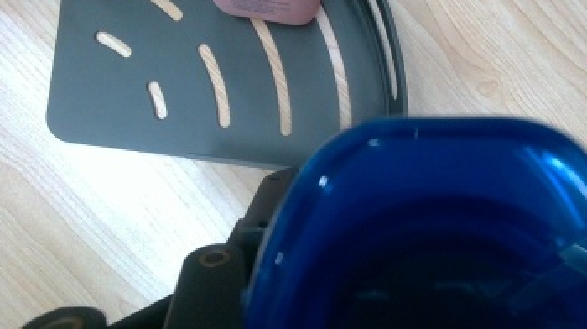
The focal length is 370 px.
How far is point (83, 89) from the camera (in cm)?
23.1
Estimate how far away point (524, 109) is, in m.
0.25
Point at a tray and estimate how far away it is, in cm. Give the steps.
Position in the image: (98, 91)
Edges: (52, 75), (403, 75)
Apparent span = 403 - 52 = 351 px
Actual span ≈ 21.9 cm
Depth = focal length × actual span / apparent span = 370 × 21.9 / 351 = 23.1 cm
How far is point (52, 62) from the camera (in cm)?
23.2
